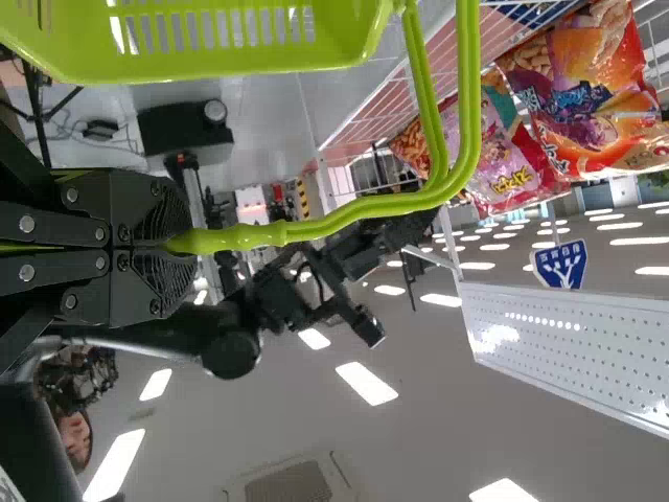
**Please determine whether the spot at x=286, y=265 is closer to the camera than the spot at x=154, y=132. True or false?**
true

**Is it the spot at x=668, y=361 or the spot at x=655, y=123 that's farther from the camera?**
spot at x=668, y=361

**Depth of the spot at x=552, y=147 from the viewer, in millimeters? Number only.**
515

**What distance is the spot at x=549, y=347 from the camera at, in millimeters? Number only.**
691

